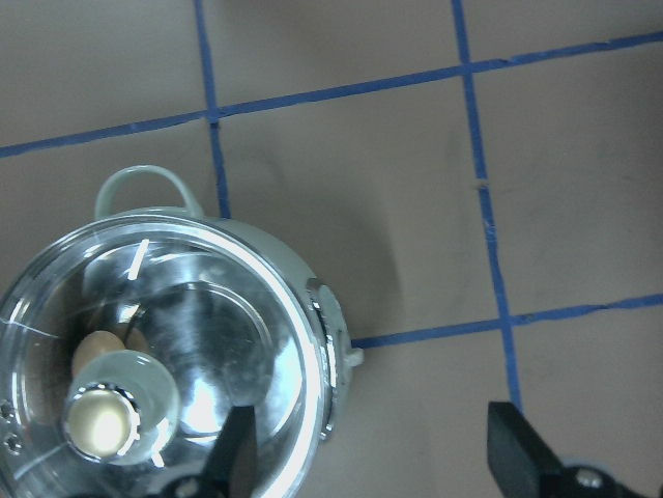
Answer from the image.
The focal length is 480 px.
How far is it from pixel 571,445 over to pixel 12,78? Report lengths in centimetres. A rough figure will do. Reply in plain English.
It comes to 64 cm.
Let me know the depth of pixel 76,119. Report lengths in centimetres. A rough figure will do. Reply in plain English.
That's 46 cm.
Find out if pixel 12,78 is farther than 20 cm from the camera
Yes
